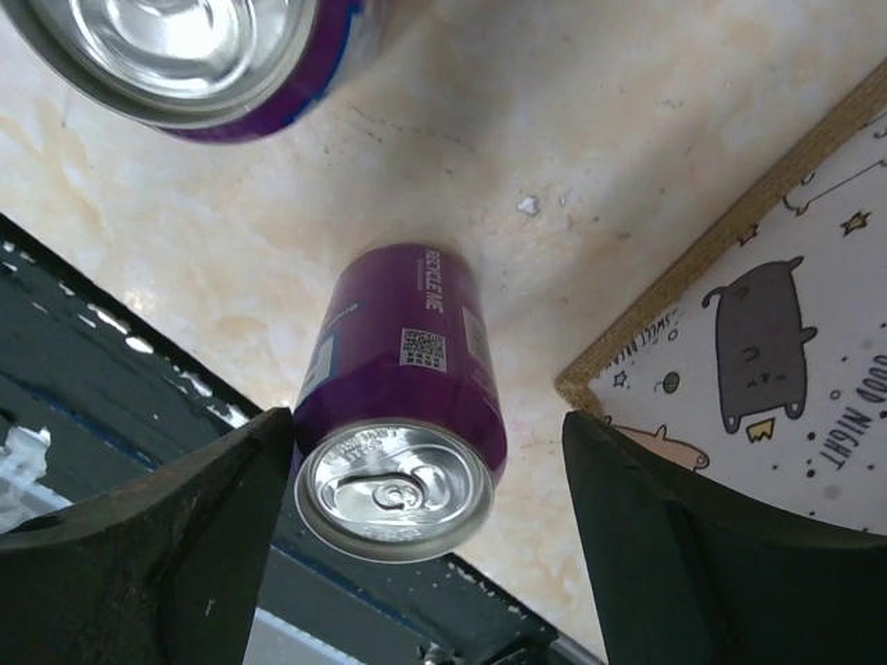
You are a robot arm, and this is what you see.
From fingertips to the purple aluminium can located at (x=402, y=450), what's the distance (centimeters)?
1.6 cm
